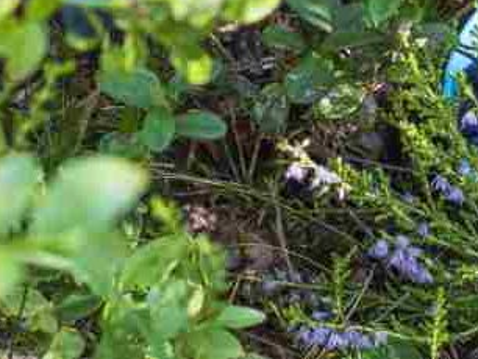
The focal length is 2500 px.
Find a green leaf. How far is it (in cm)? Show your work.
Position in the image: (89, 195)
Edge pixels: (30, 227), (144, 170)
Apparent size = sqrt((144 - 30)^2 + (227 - 170)^2) = 127 px
Actual size: about 2.0 cm
Distance from the camera = focal length * actual size / apparent size = 2500 * 2.0 / 127 = 39.4 cm
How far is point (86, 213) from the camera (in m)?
0.389
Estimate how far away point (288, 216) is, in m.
0.629
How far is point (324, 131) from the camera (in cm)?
62.7
